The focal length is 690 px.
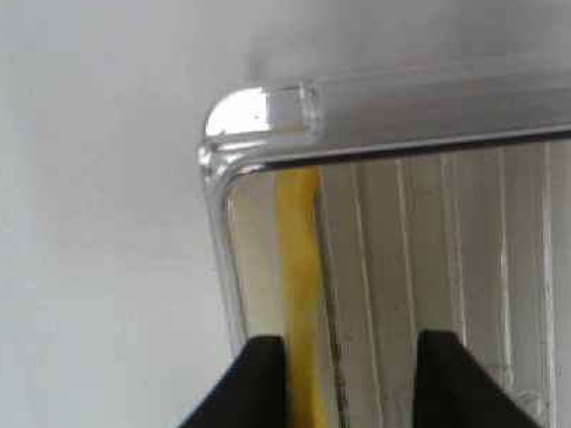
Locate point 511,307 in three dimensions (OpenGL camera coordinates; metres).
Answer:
(0.059, -0.024, -0.177)

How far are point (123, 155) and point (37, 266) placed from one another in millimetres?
36

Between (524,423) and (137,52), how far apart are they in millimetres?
119

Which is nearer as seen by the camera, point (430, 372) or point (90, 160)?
point (430, 372)

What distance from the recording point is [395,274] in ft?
0.579

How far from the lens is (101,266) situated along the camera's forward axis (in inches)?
7.02

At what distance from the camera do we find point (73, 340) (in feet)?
0.605

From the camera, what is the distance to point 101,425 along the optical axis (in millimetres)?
191

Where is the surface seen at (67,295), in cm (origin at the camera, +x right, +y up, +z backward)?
(-5.4, -2.1, -18.1)

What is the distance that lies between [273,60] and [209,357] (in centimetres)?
7.9

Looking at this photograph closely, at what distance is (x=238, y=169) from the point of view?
17.0cm

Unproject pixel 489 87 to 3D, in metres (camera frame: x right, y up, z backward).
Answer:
(0.049, 0.030, -0.161)

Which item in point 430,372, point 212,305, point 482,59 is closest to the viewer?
point 430,372

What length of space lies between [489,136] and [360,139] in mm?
32

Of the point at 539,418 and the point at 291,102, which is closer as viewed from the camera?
the point at 291,102

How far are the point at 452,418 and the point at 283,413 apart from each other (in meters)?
0.032

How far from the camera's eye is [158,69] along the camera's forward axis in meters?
0.164

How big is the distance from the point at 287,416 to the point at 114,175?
0.081 m

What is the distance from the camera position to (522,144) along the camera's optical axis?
16.3cm

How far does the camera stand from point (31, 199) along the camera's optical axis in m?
0.174

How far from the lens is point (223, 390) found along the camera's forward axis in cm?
9.8

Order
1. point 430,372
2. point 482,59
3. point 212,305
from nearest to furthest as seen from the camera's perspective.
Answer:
point 430,372 < point 482,59 < point 212,305

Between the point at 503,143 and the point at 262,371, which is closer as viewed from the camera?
the point at 262,371
